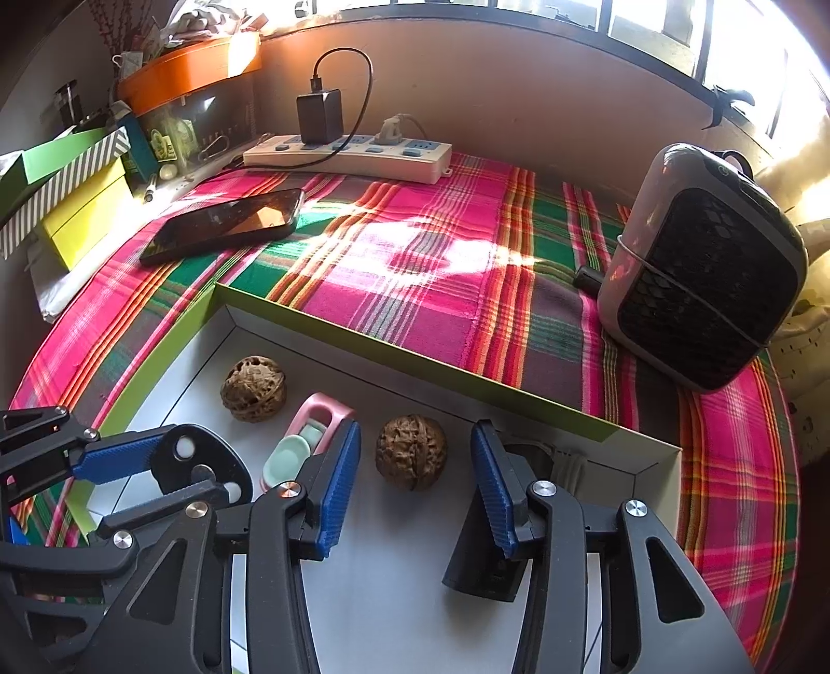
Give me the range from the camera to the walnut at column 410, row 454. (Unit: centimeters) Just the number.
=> 11.0
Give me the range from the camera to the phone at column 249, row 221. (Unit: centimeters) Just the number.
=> 22.3
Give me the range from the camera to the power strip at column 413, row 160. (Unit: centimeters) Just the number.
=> 26.9
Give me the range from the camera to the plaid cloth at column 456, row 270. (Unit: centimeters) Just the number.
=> 20.3
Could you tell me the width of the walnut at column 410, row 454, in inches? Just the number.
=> 1.0
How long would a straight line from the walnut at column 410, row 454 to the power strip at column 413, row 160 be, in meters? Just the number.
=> 0.270
